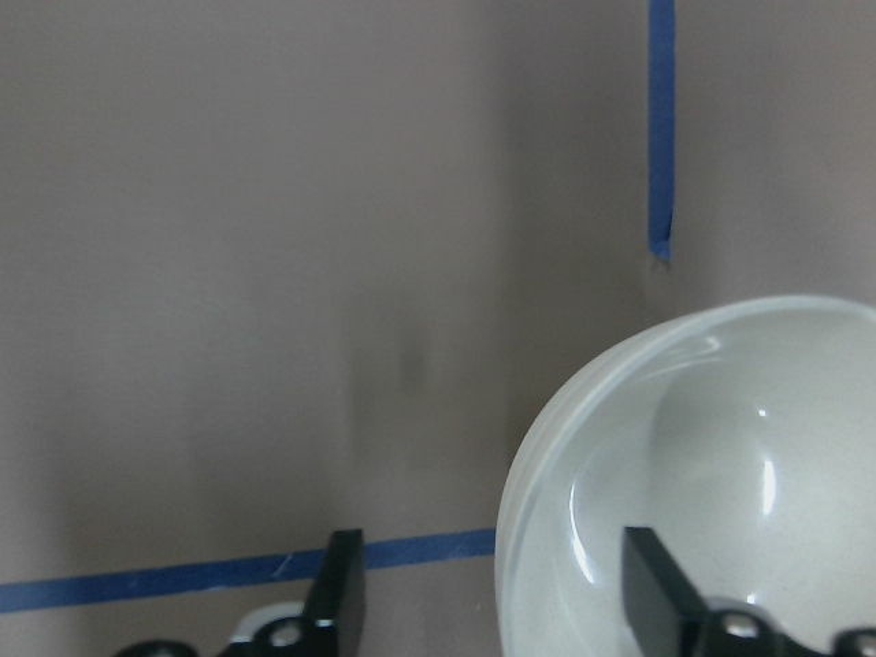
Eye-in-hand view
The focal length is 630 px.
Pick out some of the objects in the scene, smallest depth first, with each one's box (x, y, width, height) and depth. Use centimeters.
blue tape strip: [0, 530, 495, 83], 21.4 cm
blue tape strip: [649, 0, 27, 260], 21.7 cm
white bowl: [495, 297, 381, 360], 23.3 cm

